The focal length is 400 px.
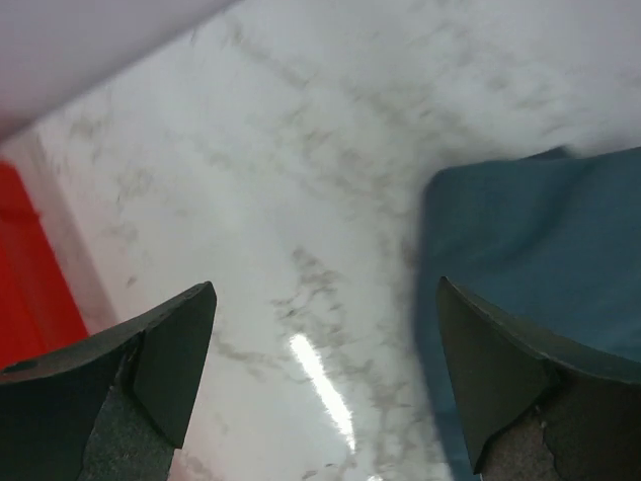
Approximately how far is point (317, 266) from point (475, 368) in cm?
23.6

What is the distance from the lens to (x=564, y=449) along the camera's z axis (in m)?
0.069

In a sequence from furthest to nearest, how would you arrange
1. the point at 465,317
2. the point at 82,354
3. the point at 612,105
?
1. the point at 612,105
2. the point at 465,317
3. the point at 82,354

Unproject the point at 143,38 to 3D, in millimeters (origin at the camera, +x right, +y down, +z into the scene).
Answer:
(-155, -177, 347)

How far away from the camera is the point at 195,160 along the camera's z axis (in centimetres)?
35.2

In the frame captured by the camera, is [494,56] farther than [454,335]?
Yes

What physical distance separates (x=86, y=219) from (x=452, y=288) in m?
0.340

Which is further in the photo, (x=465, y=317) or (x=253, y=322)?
(x=253, y=322)

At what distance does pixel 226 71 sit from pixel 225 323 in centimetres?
22.3

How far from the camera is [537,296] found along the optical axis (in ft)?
0.894

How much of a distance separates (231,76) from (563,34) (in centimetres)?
29.0

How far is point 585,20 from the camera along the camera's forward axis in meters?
0.333

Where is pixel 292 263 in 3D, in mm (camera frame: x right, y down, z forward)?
(-24, 20, 343)

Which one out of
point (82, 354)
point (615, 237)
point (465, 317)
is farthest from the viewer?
point (615, 237)

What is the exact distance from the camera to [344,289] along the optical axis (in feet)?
1.112

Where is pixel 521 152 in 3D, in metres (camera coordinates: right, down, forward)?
(0.171, -0.075, 0.333)

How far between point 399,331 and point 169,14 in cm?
33.4

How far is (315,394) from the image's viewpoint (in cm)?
33.8

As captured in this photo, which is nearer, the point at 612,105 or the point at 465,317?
the point at 465,317

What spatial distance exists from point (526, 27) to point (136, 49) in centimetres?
34.3

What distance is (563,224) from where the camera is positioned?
27.8cm

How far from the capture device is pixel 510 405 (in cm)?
8.8

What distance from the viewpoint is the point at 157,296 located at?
35.0 centimetres
